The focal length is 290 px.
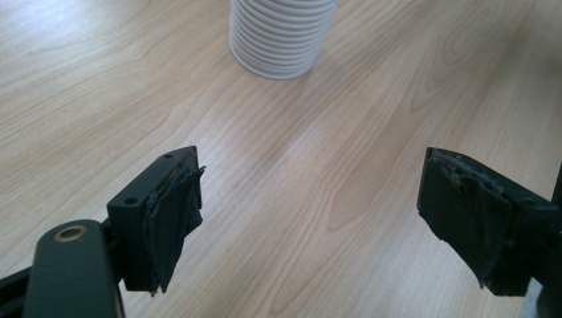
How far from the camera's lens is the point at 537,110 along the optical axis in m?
0.27

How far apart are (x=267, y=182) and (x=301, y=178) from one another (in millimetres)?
23

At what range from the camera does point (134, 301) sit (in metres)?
0.14

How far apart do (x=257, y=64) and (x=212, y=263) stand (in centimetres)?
13.9

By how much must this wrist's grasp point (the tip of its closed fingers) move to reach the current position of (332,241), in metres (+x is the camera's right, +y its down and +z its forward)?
(0.022, 0.044, 0.064)

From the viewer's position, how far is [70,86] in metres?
0.19

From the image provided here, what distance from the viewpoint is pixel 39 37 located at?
197 mm

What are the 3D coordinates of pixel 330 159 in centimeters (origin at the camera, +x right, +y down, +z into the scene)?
(3.5, 0.0, 20.1)

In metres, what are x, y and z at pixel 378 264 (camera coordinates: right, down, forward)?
(0.060, 0.065, 0.177)

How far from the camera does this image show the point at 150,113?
7.45 inches

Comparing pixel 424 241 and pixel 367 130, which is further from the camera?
pixel 367 130

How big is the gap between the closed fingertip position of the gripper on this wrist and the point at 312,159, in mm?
86

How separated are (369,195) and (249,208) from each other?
0.08 meters

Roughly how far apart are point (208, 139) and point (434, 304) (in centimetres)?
17.4

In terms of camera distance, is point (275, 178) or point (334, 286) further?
point (275, 178)

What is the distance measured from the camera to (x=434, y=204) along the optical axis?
7.9 cm

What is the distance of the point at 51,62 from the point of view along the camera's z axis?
0.19m

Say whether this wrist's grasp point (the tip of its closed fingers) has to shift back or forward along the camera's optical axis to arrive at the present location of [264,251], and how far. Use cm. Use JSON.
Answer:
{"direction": "forward", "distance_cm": 5.4}

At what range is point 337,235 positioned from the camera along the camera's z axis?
0.590 feet

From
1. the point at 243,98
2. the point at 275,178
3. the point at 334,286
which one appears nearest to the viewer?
the point at 334,286

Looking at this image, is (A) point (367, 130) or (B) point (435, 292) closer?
(B) point (435, 292)

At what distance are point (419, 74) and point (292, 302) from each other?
0.22m

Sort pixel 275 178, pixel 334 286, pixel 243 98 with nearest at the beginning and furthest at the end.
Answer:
pixel 334 286, pixel 275 178, pixel 243 98

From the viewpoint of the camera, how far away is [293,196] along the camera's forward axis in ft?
0.61

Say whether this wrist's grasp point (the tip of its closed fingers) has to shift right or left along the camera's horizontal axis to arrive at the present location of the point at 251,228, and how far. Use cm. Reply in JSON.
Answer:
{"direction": "left", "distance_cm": 2.7}

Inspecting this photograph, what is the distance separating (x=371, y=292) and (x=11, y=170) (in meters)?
0.22

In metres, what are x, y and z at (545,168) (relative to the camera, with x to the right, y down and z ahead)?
(0.220, 0.008, 0.238)
